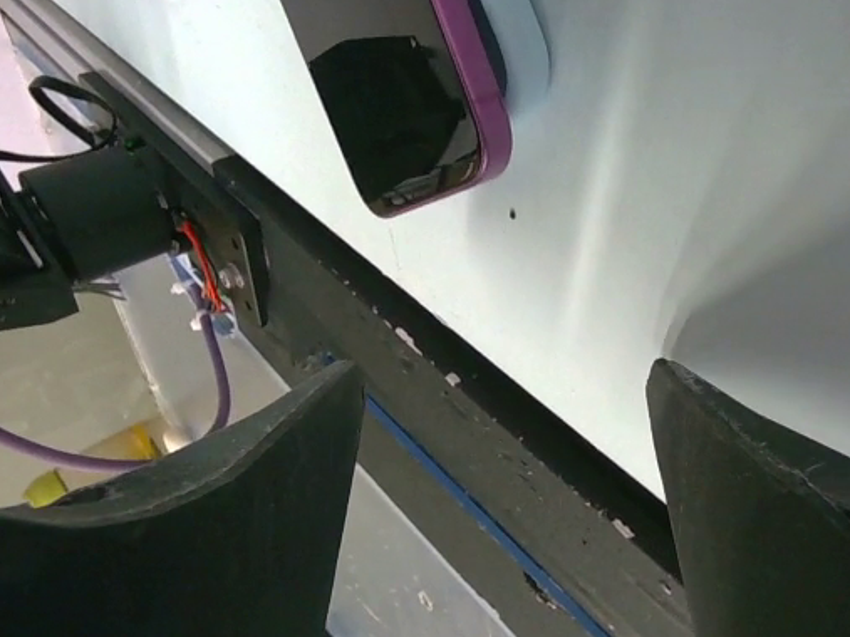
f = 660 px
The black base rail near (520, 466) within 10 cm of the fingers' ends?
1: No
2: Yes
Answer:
2
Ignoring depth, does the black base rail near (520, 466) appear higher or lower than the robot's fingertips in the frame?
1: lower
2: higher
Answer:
1
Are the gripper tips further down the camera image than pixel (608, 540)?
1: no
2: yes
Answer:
1
